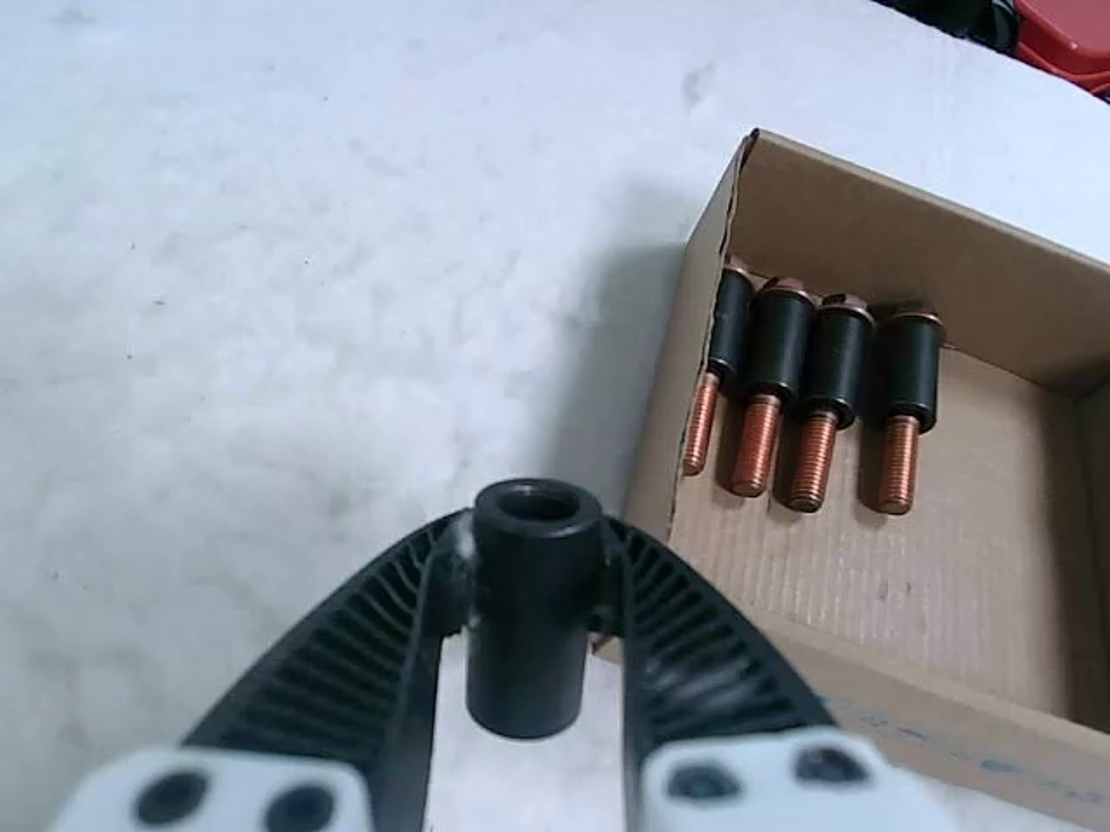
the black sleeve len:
4.4 cm
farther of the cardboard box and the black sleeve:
The cardboard box
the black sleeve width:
2.1 cm
